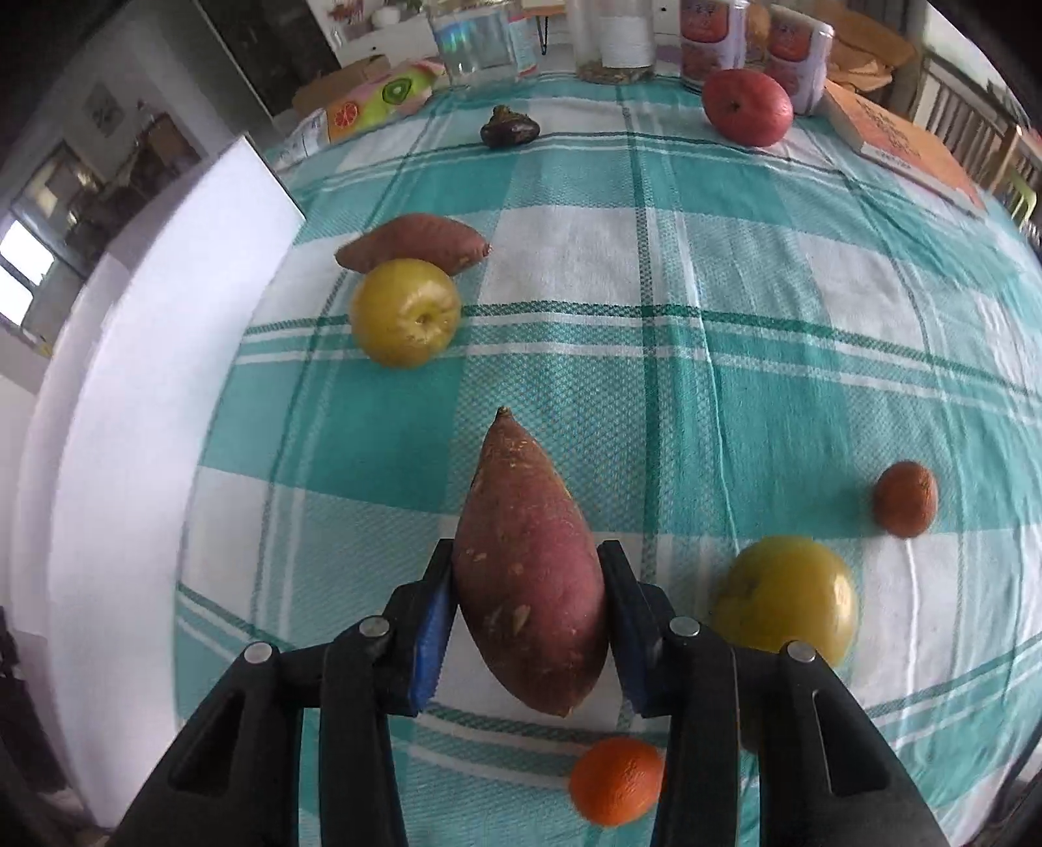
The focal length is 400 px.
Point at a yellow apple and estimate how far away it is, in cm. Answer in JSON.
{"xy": [406, 312], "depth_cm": 15.5}
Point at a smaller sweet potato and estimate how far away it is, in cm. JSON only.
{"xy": [414, 242], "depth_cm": 16.7}
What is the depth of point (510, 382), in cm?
16.5
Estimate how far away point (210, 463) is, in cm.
18.8
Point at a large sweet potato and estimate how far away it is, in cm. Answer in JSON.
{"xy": [529, 574], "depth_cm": 9.6}
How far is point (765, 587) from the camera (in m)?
0.10
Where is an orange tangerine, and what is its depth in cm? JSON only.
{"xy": [616, 779], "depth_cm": 9.5}
